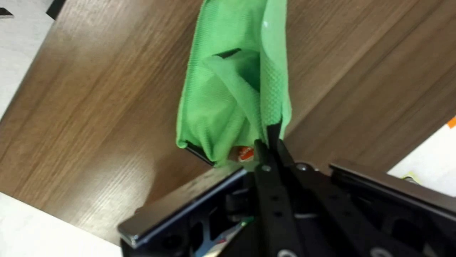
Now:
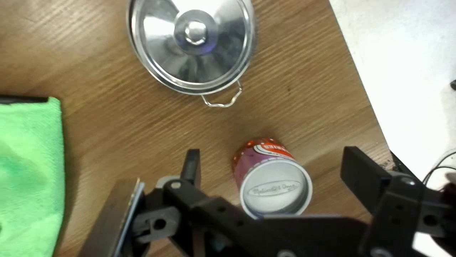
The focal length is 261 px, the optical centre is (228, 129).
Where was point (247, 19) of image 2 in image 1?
out of view
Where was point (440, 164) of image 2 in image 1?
out of view
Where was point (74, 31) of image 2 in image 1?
out of view
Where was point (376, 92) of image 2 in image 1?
out of view
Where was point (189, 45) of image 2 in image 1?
out of view
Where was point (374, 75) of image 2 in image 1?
out of view
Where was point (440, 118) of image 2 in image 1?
out of view
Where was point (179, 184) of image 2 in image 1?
on the gripper
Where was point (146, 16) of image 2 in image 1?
out of view
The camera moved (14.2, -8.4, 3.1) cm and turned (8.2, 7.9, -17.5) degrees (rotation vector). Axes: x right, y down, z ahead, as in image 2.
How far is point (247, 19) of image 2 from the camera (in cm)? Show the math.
Same point in image 1: out of view, so can't triangulate
Depth ~ 21.9 cm
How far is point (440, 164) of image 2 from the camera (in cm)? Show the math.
Same point in image 1: out of view, so can't triangulate
Depth ~ 108.0 cm
